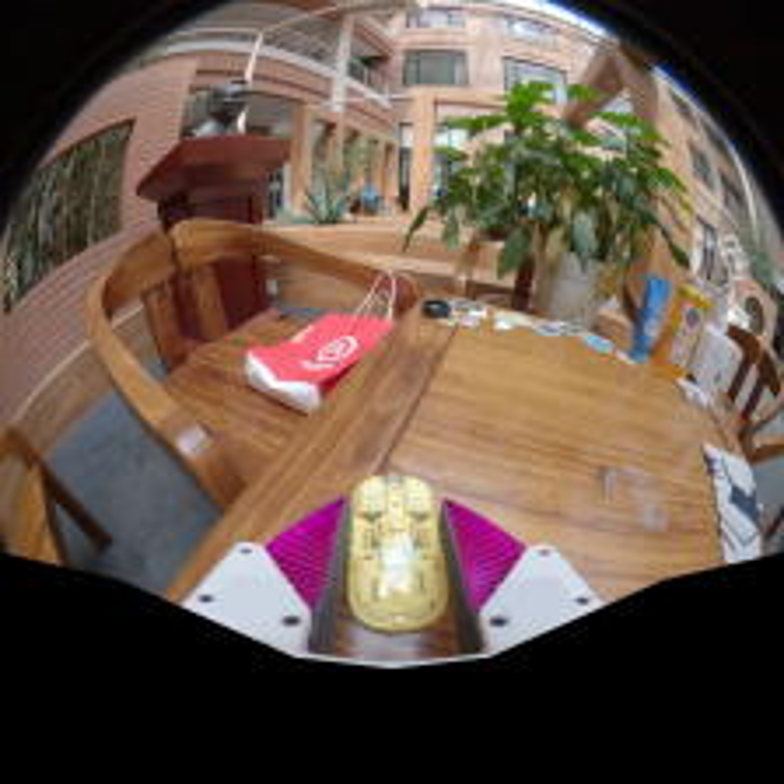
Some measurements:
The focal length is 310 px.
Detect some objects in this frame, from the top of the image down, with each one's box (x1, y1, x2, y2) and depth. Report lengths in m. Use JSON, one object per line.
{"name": "red pedestal", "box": [136, 136, 290, 340], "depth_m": 0.797}
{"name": "wooden chair", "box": [84, 220, 378, 508], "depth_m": 0.472}
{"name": "red paper bag", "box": [245, 294, 396, 413], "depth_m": 0.535}
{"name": "colorful sticker", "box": [584, 332, 612, 354], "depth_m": 0.459}

